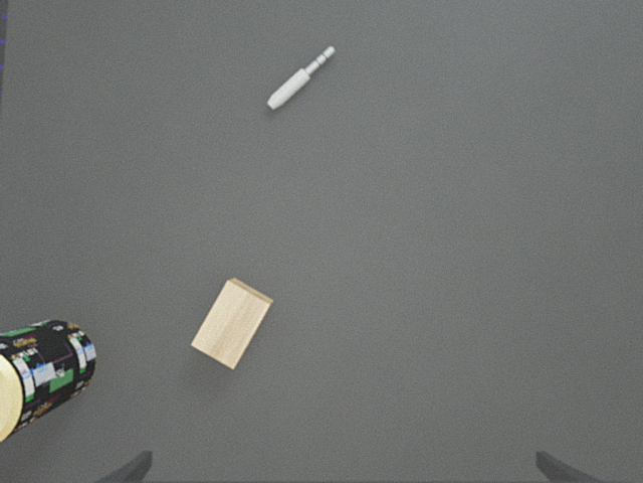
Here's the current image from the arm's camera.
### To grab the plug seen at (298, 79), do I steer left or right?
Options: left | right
left

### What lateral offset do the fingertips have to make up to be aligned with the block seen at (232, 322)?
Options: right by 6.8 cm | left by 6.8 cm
left by 6.8 cm

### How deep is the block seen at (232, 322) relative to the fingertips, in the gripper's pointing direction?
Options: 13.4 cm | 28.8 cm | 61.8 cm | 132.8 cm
28.8 cm

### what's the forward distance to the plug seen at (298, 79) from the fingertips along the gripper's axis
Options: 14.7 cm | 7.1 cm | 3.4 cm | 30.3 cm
30.3 cm

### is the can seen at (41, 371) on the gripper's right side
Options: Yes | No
No

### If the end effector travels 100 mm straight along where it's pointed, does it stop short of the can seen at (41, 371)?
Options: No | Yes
Yes

